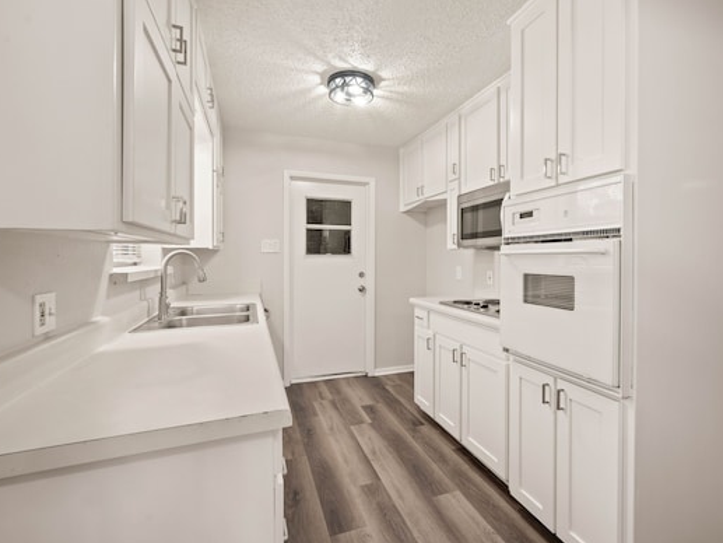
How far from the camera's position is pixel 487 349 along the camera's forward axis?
78.1 inches

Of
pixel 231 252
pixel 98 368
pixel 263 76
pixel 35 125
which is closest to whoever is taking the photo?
pixel 35 125

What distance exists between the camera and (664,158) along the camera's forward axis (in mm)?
1185

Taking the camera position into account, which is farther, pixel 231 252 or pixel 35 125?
pixel 231 252

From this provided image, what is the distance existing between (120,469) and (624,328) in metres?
1.43

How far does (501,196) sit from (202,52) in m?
1.81

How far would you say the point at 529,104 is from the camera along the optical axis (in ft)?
5.18

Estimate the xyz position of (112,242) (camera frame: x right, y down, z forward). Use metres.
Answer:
(-1.00, -0.12, 1.54)

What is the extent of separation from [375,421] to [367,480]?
0.70 metres

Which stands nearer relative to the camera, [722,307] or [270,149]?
[722,307]

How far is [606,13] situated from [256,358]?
1701 mm

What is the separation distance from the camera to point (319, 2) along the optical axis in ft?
5.43

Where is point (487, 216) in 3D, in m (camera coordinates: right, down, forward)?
(0.83, -0.36, 2.33)

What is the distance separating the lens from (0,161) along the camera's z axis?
0.66 metres

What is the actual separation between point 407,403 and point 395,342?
91 cm

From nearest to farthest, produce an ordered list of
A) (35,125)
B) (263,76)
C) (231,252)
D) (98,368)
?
(35,125) < (98,368) < (263,76) < (231,252)

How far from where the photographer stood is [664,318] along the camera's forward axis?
3.95 ft

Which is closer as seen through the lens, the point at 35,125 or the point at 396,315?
the point at 35,125

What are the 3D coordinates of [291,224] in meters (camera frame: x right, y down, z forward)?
(-0.67, -0.46, 3.58)

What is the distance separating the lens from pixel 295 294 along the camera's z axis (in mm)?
3586

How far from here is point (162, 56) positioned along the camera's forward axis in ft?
3.29

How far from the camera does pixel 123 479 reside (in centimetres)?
75

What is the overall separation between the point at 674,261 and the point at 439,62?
1.64 metres
